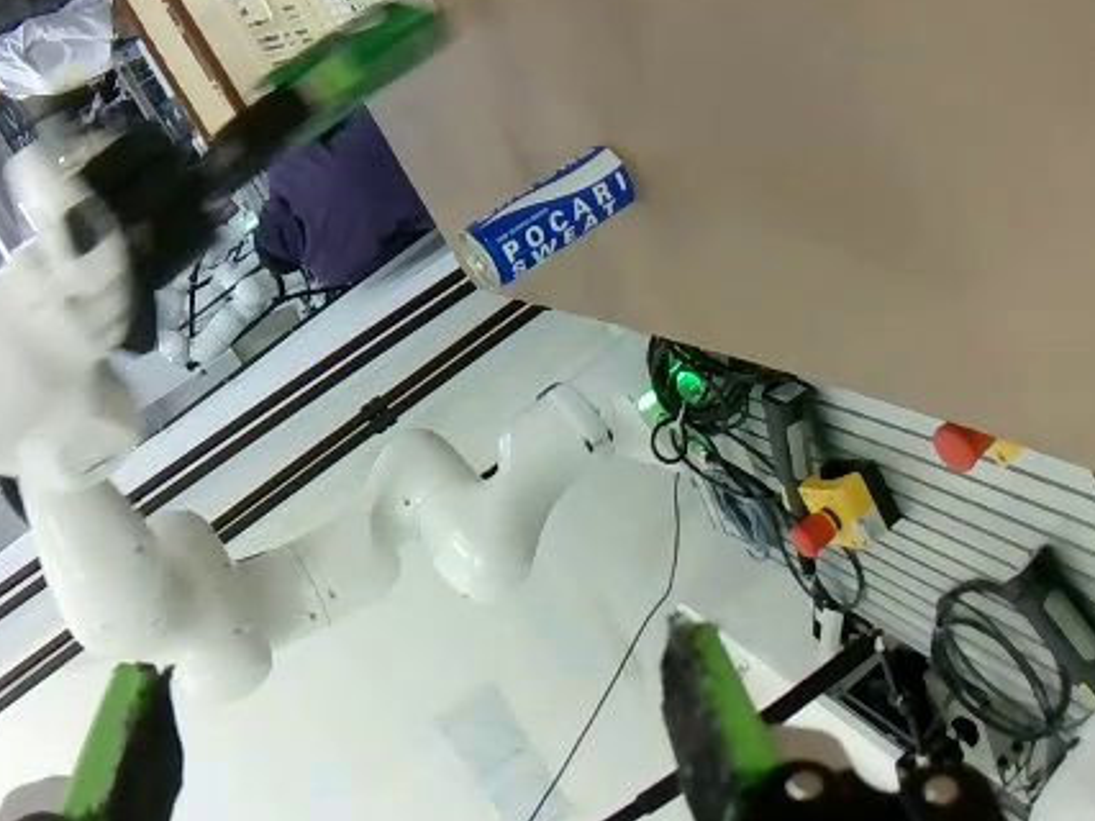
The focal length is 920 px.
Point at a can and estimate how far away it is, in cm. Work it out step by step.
Pixel: (578, 198)
Edges: (529, 191), (564, 248)
Span in pixels = √((564 − 529)² + (248 − 191)²) = 67 px
Physical span ≈ 4.9 cm
Distance = focal length × physical span / span in pixels = 920 × 4.9 / 67 = 67.3 cm
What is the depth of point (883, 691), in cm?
105.7
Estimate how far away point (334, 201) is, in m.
2.28
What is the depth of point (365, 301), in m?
2.03
